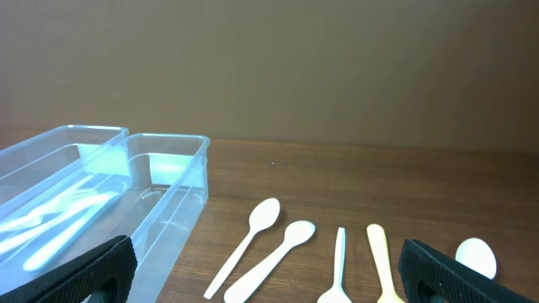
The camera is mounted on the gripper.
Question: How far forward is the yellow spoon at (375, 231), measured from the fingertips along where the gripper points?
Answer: 0.217 metres

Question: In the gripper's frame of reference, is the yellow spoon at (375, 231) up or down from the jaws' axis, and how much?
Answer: 0.179 metres down

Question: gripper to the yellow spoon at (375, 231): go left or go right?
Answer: right

